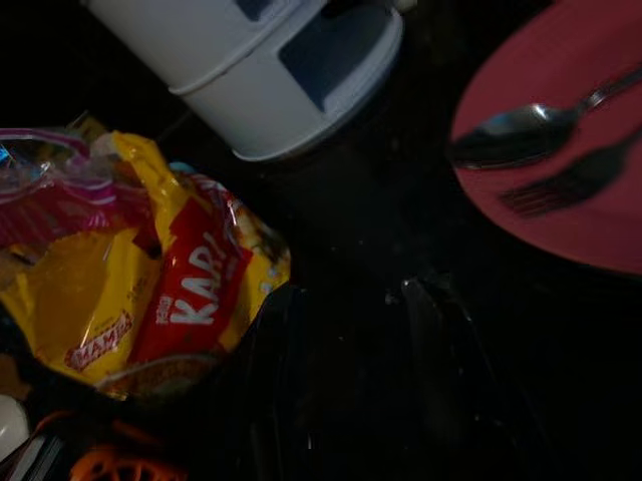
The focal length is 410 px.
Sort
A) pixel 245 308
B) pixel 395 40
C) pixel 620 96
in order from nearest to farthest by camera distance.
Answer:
pixel 620 96, pixel 245 308, pixel 395 40

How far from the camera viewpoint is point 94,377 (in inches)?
9.85

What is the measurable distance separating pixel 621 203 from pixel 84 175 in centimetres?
27.9

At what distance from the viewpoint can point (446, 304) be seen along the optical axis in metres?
0.09

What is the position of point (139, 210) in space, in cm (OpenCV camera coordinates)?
(-11.8, -1.7, 26.2)

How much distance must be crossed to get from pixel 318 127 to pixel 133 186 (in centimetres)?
18.5

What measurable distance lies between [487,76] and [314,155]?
17.9 cm

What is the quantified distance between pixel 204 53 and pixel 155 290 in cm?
20.3

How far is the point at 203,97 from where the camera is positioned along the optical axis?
14.79 inches

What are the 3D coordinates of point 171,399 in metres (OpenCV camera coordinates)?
(-0.110, 0.117, 0.291)

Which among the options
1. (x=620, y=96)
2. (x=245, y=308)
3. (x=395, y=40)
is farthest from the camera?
(x=395, y=40)

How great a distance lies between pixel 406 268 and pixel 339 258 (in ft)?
0.19

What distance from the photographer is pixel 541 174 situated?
0.678 feet

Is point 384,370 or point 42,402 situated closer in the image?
point 384,370

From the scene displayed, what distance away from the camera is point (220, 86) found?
35.8 centimetres

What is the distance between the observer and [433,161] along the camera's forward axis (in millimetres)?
287

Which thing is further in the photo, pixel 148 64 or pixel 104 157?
pixel 148 64

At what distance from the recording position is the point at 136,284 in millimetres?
247

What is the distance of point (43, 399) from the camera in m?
0.41

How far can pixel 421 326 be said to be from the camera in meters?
0.09

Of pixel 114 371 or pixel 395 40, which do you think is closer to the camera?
pixel 114 371

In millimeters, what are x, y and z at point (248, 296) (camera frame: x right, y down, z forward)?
(-54, 42, 292)

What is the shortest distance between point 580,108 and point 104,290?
0.981 feet
